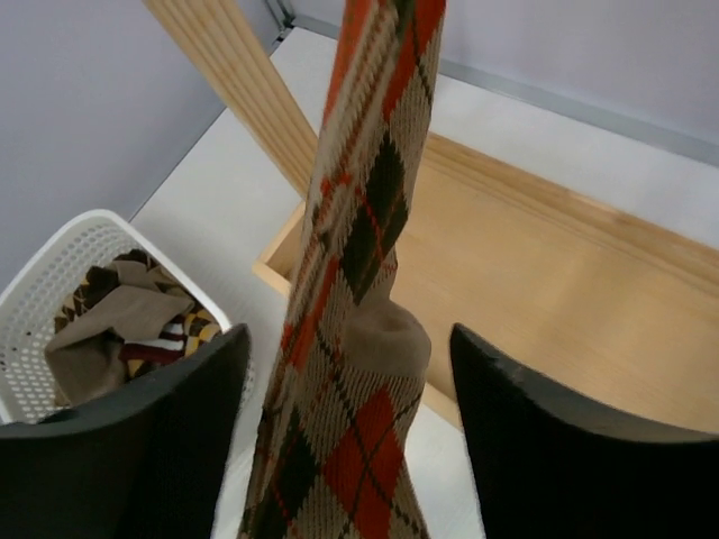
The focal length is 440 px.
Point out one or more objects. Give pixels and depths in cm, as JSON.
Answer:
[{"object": "white basket", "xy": [35, 337], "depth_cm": 57.1}]

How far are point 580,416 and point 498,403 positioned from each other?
0.084 ft

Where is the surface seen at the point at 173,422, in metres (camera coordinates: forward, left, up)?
(0.087, 0.037, -0.030)

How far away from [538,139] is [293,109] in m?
0.281

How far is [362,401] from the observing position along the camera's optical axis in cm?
13.0

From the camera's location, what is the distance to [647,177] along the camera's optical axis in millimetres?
436

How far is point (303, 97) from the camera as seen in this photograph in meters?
0.632

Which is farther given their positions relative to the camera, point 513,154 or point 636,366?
point 513,154

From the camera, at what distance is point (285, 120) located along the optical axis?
0.377 metres

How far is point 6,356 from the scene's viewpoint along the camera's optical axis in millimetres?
536

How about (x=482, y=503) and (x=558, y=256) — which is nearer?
(x=482, y=503)

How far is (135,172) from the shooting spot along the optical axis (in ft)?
2.283

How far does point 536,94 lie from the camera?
0.521 metres

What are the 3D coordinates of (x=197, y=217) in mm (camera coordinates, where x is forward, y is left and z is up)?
(609, 225, 78)

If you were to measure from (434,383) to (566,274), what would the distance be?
16.5cm

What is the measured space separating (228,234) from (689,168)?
1.711 feet

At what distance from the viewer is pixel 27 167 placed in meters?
0.581
